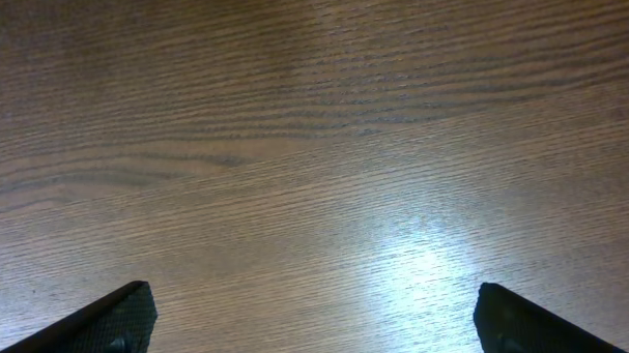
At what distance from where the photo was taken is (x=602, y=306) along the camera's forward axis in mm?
224

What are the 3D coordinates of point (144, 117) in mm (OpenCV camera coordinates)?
(-88, -31, 172)

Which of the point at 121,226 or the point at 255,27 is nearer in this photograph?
the point at 255,27

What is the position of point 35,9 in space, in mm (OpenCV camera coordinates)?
(-132, -79, 156)

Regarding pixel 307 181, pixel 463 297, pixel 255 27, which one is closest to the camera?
pixel 255 27

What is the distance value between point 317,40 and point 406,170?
85 millimetres

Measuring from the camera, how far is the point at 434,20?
0.169 m

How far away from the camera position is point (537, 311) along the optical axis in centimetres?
7.4

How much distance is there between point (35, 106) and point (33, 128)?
1.2 cm

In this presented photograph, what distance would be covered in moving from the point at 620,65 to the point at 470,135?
0.284ft

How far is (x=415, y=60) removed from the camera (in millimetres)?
173

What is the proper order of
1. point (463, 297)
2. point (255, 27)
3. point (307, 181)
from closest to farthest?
point (255, 27) → point (307, 181) → point (463, 297)

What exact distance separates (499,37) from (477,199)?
0.291 ft

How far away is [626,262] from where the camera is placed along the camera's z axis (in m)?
0.216

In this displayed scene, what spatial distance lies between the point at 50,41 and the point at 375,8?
159mm

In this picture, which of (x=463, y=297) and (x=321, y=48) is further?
(x=463, y=297)

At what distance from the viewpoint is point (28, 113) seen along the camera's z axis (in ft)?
0.551

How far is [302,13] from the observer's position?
16.4 cm

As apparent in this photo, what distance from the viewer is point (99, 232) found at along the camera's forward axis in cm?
18.8

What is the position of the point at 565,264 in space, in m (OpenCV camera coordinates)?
(0.160, 0.056, 0.214)

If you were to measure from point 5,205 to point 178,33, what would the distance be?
13.5cm

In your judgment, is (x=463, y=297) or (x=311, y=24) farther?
(x=463, y=297)

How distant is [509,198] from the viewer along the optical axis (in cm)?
19.9
